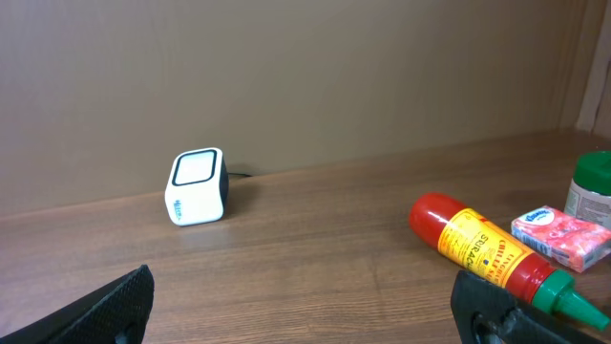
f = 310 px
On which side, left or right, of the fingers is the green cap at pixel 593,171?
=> right
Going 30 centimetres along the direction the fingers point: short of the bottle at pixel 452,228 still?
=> No.
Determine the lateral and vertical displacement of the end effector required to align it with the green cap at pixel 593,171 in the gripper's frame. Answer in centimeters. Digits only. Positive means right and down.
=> [30.4, 6.3]
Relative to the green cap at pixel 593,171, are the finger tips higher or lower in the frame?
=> Lower.
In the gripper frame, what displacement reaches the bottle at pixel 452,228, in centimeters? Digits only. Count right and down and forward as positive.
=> [15.6, 11.8, 19.8]
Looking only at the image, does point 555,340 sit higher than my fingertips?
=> No.
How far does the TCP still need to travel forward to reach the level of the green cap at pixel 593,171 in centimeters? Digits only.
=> 22.3
